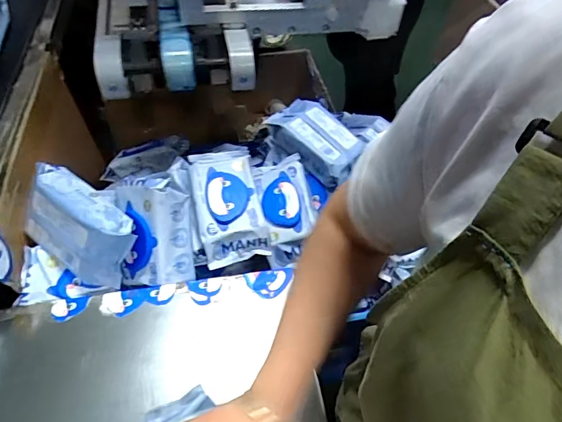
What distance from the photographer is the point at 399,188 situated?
29.9 centimetres

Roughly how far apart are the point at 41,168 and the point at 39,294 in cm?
20.7

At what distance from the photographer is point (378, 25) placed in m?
0.835

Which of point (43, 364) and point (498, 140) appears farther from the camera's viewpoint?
point (43, 364)

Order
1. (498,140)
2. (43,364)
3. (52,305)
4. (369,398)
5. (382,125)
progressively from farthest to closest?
(382,125), (52,305), (43,364), (369,398), (498,140)

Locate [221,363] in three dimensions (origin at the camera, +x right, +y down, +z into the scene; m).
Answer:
(-0.088, 0.226, 0.631)

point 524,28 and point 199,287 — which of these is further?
point 199,287

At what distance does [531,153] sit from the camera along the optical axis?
0.186 m

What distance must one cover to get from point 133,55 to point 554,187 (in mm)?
769

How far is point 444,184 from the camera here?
0.770 feet

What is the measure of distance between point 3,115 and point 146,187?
344 mm

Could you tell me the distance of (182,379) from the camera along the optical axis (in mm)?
612

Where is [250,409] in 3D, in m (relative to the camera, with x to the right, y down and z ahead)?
(-0.028, 0.185, 0.396)

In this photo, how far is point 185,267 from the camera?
0.709 meters

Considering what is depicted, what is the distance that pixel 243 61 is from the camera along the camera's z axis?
2.545ft

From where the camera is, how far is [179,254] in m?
0.697

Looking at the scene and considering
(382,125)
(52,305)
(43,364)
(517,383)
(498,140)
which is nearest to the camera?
(517,383)

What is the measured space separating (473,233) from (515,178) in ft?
0.102

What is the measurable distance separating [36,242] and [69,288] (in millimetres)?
100

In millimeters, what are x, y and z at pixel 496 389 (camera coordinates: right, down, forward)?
(97, 80, 187)

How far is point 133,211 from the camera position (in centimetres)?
69.5

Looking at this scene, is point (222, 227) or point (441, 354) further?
point (222, 227)

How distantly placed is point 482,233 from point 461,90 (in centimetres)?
7.8
